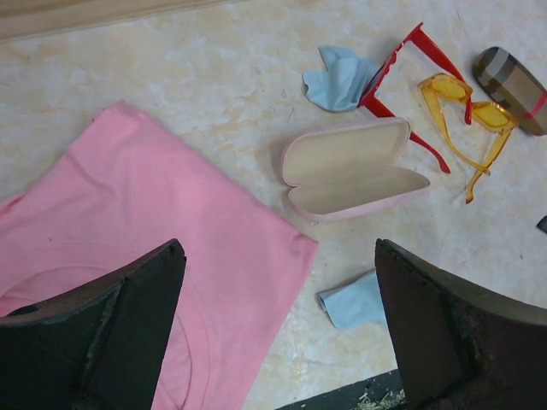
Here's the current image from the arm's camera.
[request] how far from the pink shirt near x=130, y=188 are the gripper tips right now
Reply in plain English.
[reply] Straight-line range from the fingertips to the pink shirt: 16.9 centimetres.
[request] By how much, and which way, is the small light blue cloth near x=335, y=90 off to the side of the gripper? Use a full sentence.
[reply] With respect to the gripper tips, the lateral displacement of the small light blue cloth near x=335, y=90 is 6.2 centimetres right.
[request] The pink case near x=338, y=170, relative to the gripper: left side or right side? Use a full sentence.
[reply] With respect to the fingers, the pink case is located on the right.
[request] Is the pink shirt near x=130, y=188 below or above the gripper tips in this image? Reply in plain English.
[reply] The pink shirt near x=130, y=188 appears above the gripper tips in the image.
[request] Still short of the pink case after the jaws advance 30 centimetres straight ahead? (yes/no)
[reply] no
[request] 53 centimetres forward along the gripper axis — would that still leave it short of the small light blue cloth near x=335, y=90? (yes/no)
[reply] no
